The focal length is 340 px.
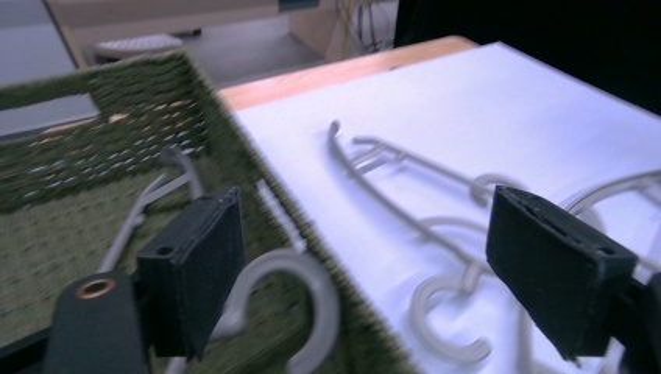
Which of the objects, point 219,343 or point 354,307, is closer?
point 354,307

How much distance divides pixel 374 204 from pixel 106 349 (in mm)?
311

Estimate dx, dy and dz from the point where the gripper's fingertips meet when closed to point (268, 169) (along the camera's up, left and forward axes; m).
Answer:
(0.018, 0.046, 0.087)

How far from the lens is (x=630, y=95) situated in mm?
820

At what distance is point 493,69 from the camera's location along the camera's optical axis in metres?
0.602

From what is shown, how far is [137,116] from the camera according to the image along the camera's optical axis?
31.6 cm

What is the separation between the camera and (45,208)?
0.998ft

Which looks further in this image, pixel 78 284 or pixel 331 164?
pixel 331 164

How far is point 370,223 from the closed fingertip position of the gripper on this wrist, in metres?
0.222

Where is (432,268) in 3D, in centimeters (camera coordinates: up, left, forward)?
(-7.3, -9.0, 30.1)

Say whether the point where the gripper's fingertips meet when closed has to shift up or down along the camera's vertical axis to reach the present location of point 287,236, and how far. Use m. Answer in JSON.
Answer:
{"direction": "down", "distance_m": 0.025}

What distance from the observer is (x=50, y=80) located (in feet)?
0.863

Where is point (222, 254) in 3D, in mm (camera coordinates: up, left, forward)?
(-16, 26, 82)

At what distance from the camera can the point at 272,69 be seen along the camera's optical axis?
176.9 cm

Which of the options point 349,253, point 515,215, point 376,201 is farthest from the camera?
point 376,201

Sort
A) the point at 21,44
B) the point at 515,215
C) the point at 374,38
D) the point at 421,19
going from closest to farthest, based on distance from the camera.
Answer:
1. the point at 515,215
2. the point at 21,44
3. the point at 421,19
4. the point at 374,38

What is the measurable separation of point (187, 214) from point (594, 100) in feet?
2.214

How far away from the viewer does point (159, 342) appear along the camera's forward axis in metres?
0.066

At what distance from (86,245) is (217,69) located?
1621mm

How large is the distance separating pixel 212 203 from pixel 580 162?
490 mm

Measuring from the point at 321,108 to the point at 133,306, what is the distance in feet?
1.413

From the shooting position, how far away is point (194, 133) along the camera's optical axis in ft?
1.171

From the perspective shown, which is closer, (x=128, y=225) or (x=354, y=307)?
(x=354, y=307)

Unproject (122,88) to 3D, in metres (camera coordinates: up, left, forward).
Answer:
(0.087, 0.183, 0.294)

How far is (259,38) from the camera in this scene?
2022 mm

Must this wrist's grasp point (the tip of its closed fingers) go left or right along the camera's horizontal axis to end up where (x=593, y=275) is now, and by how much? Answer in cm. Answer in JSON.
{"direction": "right", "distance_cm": 3.9}

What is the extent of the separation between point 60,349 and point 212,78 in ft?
5.856
